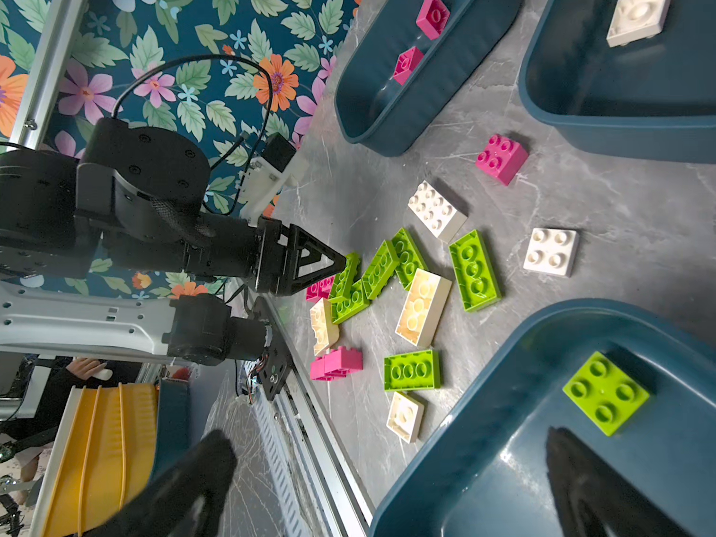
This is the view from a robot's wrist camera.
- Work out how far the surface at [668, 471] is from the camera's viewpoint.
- About 157 millimetres from the camera.
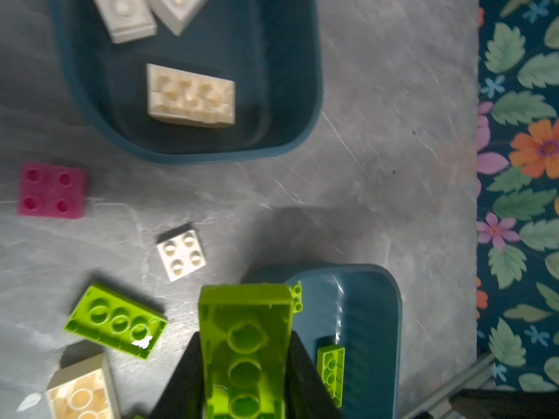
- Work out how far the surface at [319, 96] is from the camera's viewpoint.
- About 179 millimetres from the camera.
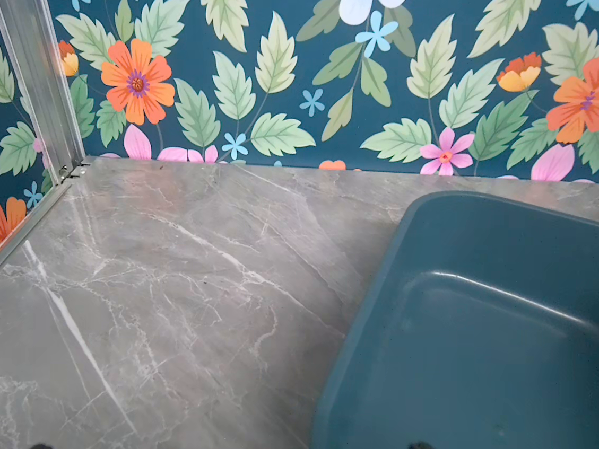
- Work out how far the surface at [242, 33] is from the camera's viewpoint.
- About 397 millimetres from the camera.
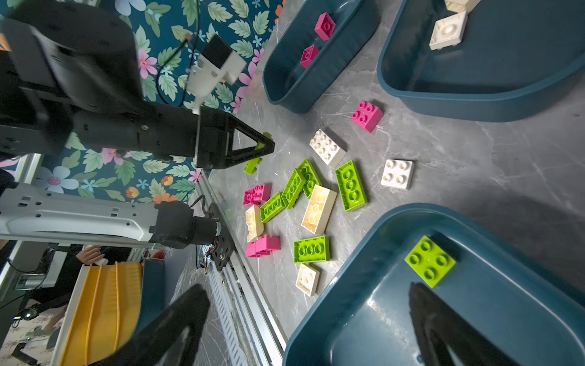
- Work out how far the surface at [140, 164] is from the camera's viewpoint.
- About 671 millimetres from the camera.
